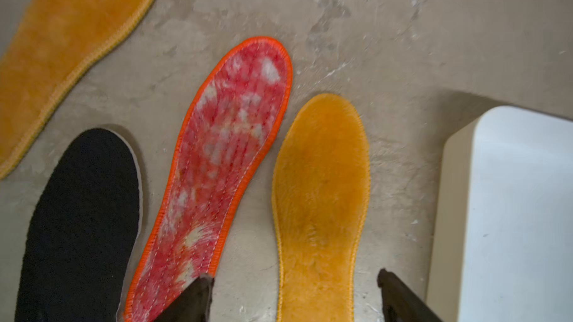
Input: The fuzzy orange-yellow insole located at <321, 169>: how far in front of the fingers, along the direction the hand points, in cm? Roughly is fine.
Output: 9
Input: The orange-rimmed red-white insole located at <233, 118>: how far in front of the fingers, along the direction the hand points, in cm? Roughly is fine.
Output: 11
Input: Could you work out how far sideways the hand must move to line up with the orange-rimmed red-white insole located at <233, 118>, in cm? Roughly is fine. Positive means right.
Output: -6
